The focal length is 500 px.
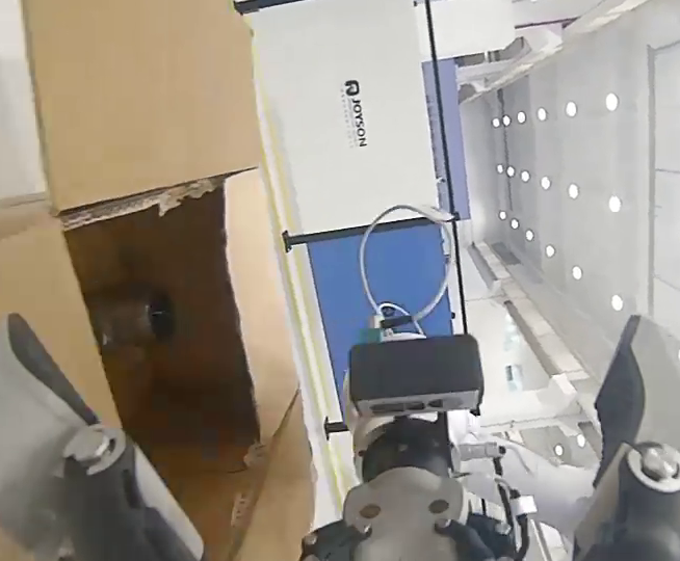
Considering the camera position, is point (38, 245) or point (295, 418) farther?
point (295, 418)

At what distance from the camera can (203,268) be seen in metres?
0.498

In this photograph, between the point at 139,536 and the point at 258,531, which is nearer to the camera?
the point at 139,536

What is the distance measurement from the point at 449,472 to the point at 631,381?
0.236 metres

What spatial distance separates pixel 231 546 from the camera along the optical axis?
0.327 m

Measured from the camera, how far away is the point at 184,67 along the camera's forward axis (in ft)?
0.979

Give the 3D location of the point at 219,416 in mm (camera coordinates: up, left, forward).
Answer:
(-132, 116, 489)

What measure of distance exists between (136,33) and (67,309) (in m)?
0.134

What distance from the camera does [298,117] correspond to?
10.041 ft

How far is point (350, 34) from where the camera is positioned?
288.6cm

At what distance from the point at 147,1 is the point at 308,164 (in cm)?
292.5

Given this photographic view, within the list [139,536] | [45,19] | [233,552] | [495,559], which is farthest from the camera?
[233,552]

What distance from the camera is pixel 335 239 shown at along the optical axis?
3.238m

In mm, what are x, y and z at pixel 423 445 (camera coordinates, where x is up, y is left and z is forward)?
(-106, -53, 311)

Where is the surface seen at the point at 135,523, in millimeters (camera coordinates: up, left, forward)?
(-37, 31, 76)

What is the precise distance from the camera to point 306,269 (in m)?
3.373

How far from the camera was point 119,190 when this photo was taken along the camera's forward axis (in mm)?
233

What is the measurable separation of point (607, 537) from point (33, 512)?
0.309ft

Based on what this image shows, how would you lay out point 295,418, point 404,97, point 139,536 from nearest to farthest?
point 139,536
point 295,418
point 404,97

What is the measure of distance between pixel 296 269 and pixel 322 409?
3.697 ft

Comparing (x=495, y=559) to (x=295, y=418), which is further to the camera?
(x=295, y=418)

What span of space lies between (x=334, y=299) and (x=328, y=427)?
1.064 meters

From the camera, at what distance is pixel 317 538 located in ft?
0.908
